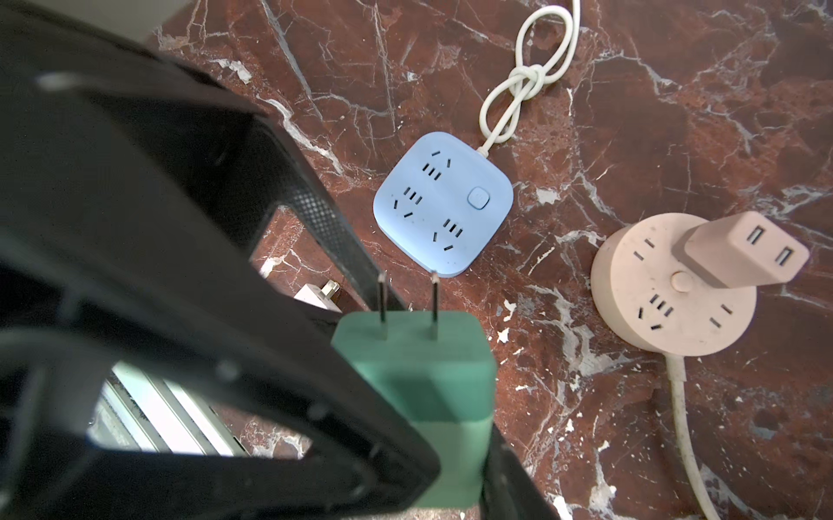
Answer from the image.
Give a pixel on a pink USB charger, and its distance along the optical axis in inches. Answer 'N/A' if you can't see it. Answer: [743, 251], 6.9 inches
How wide do my fingers need to spread to hold the blue power strip? I need it in inches. Answer 'N/A' if you can't see it. Answer: 3.9 inches
camera to the round pink strip distance pls
I need it in inches. Answer 'N/A' if you can't see it. Answer: 8.6 inches
What's the camera depth reading for the dark green plug? I need it in inches. Answer 'N/A' if you can't see it. Answer: 2.5 inches
